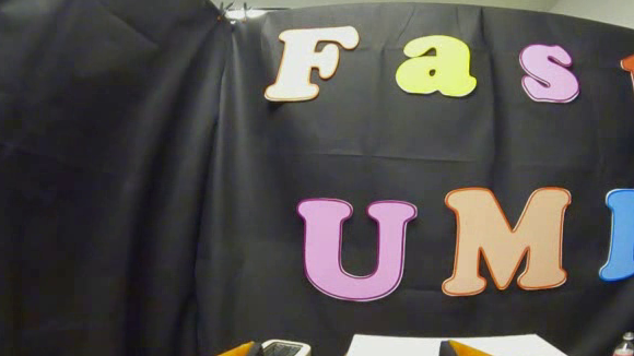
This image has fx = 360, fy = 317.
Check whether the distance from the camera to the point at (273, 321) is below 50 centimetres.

No.

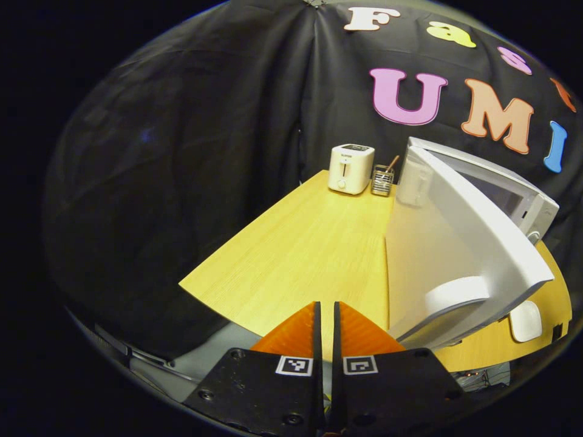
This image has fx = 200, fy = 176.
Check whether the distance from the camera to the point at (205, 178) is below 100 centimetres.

Yes.

